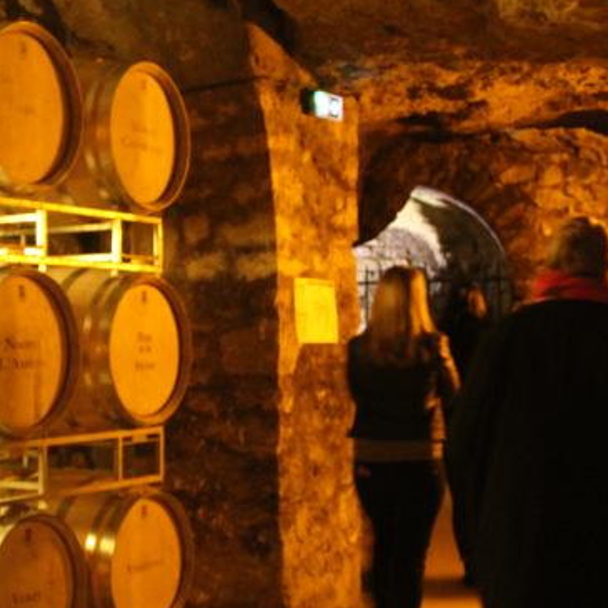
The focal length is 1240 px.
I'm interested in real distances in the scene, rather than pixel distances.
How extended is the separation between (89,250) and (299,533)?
4.86 feet

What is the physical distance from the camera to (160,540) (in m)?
4.25

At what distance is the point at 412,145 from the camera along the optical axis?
7.40m

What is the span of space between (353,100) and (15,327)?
2.47 metres

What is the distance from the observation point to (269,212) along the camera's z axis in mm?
5001

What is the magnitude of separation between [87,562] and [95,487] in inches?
10.2

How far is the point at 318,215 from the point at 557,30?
128 cm

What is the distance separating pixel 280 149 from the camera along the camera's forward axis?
16.6ft

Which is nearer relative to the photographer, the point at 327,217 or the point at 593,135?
the point at 327,217

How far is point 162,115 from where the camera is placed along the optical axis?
4.39m

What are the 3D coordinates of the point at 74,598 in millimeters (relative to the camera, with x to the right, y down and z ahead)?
(-719, 922, 3814)

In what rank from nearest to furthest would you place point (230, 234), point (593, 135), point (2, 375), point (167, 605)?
1. point (2, 375)
2. point (167, 605)
3. point (230, 234)
4. point (593, 135)

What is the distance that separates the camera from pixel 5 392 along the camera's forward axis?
11.7 ft

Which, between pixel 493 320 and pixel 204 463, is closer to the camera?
pixel 204 463

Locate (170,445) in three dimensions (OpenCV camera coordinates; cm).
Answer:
(-56, 59, 516)

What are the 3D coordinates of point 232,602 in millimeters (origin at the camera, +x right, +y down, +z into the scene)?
(-291, 1214, 4983)

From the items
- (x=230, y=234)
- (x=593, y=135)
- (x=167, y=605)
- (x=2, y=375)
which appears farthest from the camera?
(x=593, y=135)

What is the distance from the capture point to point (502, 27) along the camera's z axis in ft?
15.2

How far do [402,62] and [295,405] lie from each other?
4.91 feet

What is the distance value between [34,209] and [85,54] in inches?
59.6

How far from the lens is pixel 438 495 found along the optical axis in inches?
164

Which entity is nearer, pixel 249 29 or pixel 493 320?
pixel 249 29

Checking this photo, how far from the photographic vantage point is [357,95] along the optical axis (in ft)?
18.6
